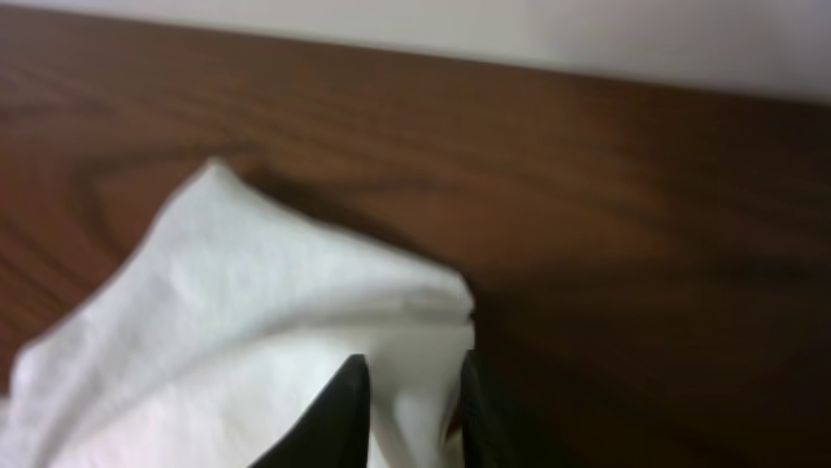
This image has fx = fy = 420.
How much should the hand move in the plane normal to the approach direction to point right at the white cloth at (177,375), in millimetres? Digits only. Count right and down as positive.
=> [-74, 25]
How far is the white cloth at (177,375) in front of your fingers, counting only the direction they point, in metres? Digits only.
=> 0.029
